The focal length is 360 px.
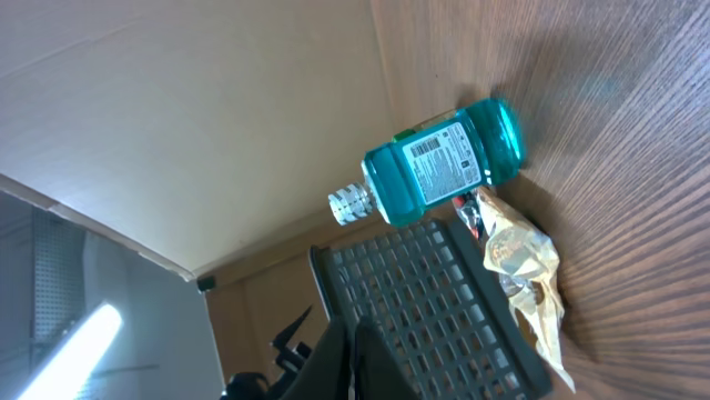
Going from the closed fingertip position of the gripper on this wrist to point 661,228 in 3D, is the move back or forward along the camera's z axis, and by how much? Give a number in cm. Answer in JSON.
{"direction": "forward", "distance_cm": 10.0}

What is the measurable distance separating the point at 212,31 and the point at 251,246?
2.521ft

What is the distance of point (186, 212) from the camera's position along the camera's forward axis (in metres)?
0.945

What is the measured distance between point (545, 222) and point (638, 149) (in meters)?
0.152

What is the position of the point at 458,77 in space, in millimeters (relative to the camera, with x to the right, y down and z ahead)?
(115, -130, 383)

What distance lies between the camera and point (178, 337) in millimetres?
2943

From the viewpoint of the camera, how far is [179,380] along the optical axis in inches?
110.62

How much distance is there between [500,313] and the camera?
0.577 meters

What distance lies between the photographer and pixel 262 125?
2.594 ft

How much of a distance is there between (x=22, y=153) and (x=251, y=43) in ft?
1.523

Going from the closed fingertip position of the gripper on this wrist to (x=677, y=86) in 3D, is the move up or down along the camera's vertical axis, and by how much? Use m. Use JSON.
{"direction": "up", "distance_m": 0.083}

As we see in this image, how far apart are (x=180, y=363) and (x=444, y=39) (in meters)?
3.246

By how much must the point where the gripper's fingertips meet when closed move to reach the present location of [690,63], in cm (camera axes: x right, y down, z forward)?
(13.7, -8.9, 4.9)

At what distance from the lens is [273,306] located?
108.4 cm

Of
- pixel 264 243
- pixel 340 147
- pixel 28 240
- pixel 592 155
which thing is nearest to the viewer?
pixel 592 155

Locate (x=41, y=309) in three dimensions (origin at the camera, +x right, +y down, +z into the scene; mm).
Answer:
(-1980, 704, 2277)

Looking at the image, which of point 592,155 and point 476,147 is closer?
point 592,155

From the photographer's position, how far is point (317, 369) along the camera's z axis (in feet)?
0.212

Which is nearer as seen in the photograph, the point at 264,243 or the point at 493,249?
the point at 493,249

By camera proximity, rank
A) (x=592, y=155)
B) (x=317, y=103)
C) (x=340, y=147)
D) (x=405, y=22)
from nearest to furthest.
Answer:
(x=592, y=155)
(x=405, y=22)
(x=317, y=103)
(x=340, y=147)

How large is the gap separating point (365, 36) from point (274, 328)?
82.1 centimetres

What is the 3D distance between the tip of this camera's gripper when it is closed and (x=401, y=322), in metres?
0.528

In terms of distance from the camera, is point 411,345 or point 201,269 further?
point 201,269

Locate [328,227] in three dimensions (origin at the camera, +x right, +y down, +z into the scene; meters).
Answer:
(-0.073, 0.091, 1.174)

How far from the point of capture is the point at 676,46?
0.146 metres

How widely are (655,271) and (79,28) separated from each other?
0.714 m

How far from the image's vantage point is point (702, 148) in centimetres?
15.4
